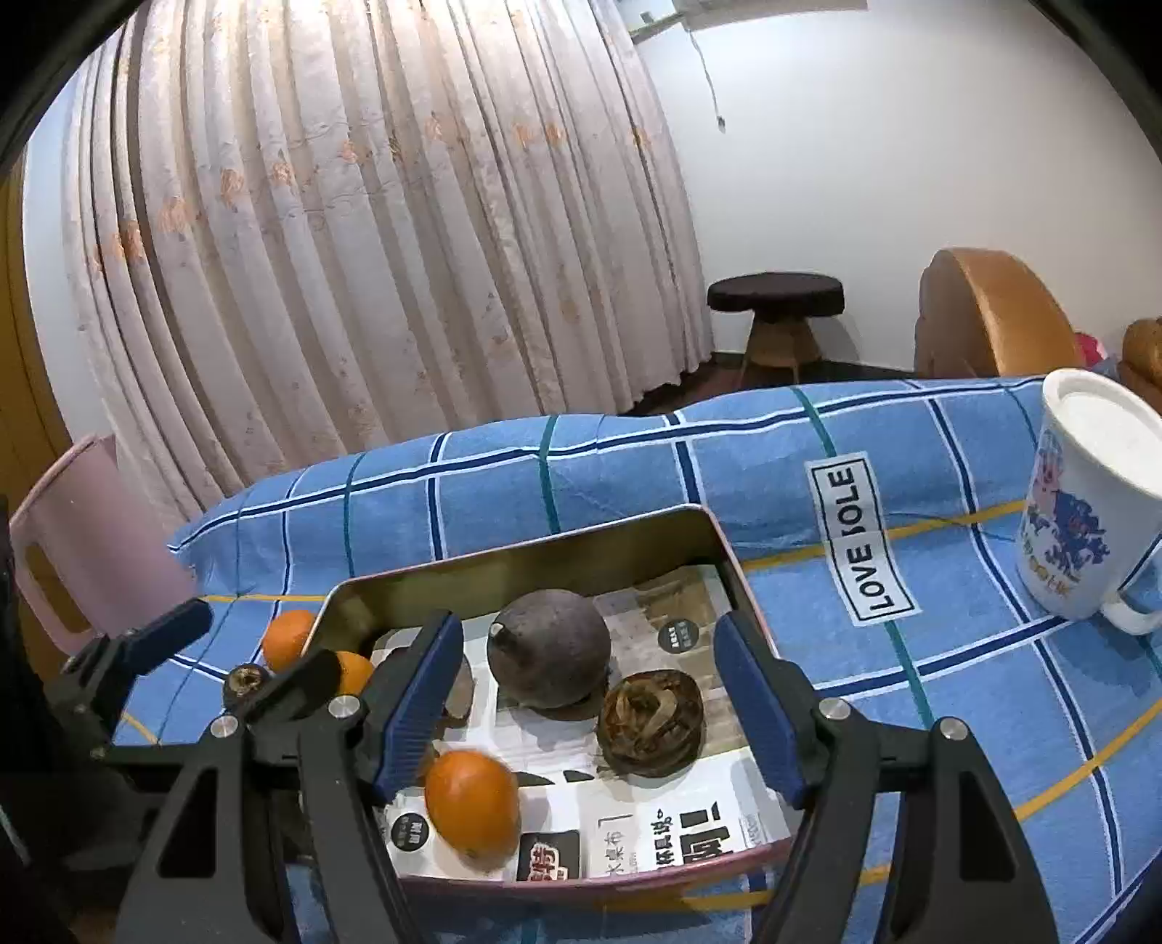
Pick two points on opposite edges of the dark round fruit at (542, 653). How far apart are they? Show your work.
Actual span ≈ 4.8 cm
Opposite edges: (487, 649), (610, 658)
Apparent span = √((610 - 487)² + (658 - 649)²) = 123 px
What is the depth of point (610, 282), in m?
1.682
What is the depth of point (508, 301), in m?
1.289
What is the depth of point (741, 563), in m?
0.214
